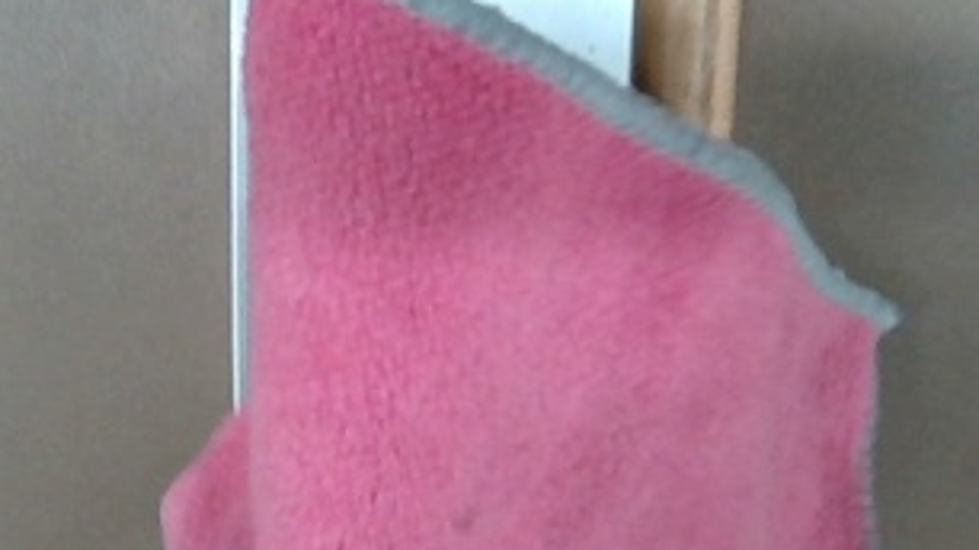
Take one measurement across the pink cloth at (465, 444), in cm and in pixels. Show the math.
Actual size ≈ 12.7 cm
Endpoints: (171, 489), (874, 382)
Size in pixels = √((874 - 171)² + (489 - 382)²) = 711 px
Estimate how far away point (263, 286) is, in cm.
14.4
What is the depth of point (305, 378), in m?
0.142
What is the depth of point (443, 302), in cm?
14.3
